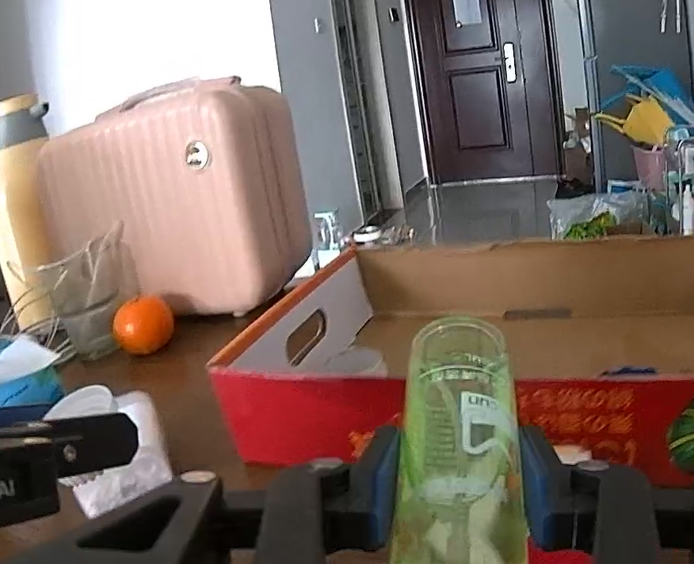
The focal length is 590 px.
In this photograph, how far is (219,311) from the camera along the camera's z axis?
630 millimetres

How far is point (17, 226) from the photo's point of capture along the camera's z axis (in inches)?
27.59

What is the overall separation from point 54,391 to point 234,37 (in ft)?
8.717

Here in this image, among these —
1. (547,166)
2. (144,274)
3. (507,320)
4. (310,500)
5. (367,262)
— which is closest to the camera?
(310,500)

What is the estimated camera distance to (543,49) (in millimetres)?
4271

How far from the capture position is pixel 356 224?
3.703m

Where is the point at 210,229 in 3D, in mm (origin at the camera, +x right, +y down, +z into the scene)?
(-140, -53, 590)

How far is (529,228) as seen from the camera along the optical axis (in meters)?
3.414

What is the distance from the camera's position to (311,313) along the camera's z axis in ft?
1.518

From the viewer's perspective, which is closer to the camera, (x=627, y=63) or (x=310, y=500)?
(x=310, y=500)

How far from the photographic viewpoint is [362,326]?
0.537 meters

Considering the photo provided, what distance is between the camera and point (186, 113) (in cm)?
55.0

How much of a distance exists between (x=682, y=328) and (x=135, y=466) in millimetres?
411

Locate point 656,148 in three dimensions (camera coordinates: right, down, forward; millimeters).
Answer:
(1333, -603, 2286)

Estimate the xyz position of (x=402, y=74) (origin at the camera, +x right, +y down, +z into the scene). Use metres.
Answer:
(0.393, -1.637, 4.470)

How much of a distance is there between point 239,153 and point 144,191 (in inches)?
4.69

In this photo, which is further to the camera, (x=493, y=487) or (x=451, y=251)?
(x=451, y=251)

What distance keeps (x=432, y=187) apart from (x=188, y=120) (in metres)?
4.493

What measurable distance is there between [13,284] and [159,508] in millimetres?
794

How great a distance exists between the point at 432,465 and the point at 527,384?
161 mm

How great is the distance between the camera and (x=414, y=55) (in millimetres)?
4678

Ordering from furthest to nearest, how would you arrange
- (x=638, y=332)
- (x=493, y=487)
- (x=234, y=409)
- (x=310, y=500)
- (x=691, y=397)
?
(x=638, y=332), (x=234, y=409), (x=691, y=397), (x=493, y=487), (x=310, y=500)

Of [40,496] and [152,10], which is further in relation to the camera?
[152,10]
